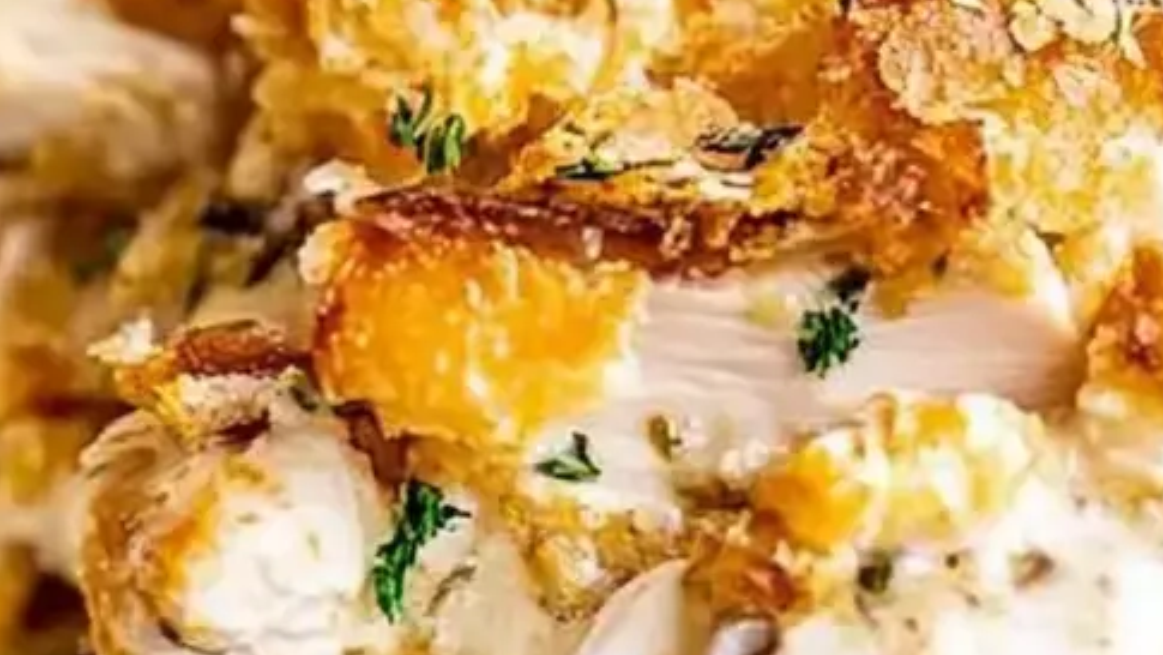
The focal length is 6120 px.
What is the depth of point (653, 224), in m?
0.253
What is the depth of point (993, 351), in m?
0.254
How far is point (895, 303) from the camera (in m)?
0.254
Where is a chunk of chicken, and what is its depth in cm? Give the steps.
Location: (648, 334)
Opposite edges: (322, 317), (1075, 356)
Size in the image = sqrt((1075 - 322)^2 + (356 - 317)^2) = 754 px
True size: about 3.1 cm
Depth = focal length * true size / size in the image = 6120 * 3.1 / 754 = 25.2 cm
